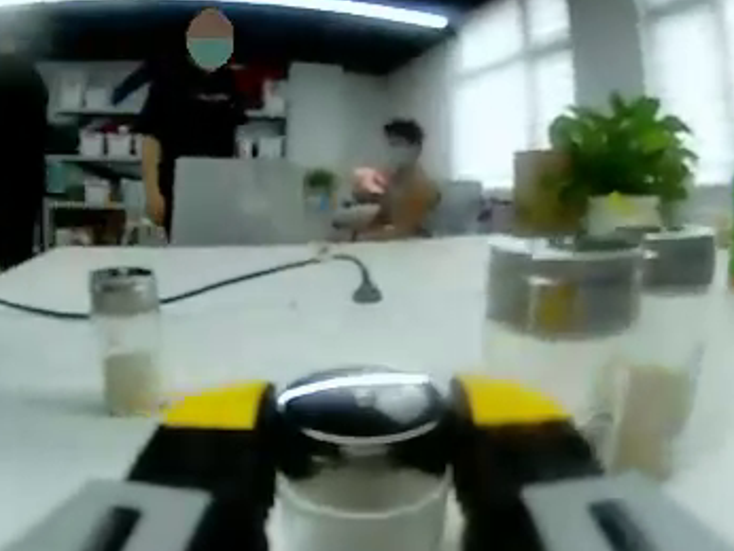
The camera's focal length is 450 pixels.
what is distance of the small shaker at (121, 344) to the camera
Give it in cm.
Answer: ~23.5 cm
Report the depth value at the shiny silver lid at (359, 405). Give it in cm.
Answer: ~10.4 cm
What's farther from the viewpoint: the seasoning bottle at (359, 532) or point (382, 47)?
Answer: point (382, 47)
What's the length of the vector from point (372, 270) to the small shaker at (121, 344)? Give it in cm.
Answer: ~58.9 cm
